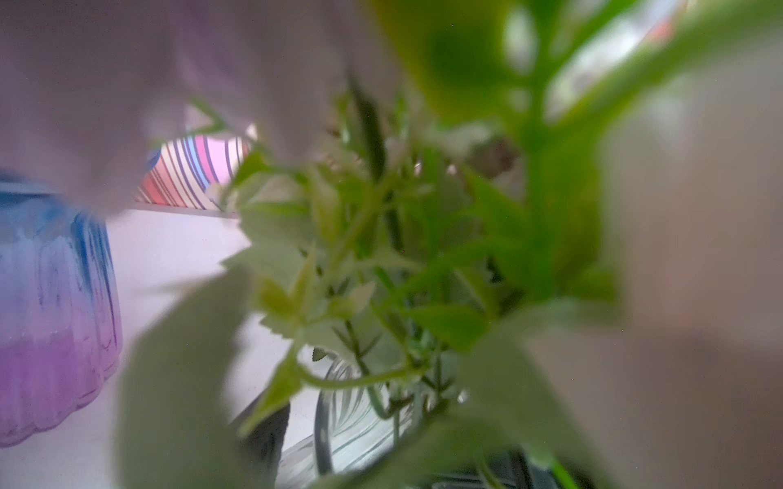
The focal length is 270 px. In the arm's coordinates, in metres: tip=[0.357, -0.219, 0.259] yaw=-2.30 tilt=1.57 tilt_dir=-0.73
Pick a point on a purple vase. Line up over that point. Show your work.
Purple vase: pixel (80, 343)
Going straight down, the gripper lands at: (391, 398)
Error right in the image ≈ -0.144 m
Error up in the image ≈ 0.078 m
Image right, in the arm's axes = (cos(yaw), sin(yaw)) = (cos(-2.30), sin(-2.30)) = (-0.666, -0.746)
Image up, in the arm's axes = (-sin(yaw), cos(yaw)) = (0.746, -0.666)
Move = error right * image right + error up * image up = -0.144 * (-0.666, -0.746) + 0.078 * (0.746, -0.666) = (0.154, 0.055) m
New position = tip + move = (0.357, -0.219) + (0.154, 0.055) = (0.511, -0.164) m
Length of the move = sqrt(0.154^2 + 0.055^2) = 0.164 m
Lined up before the move (within 0.02 m)? 0.164 >= 0.02, so no
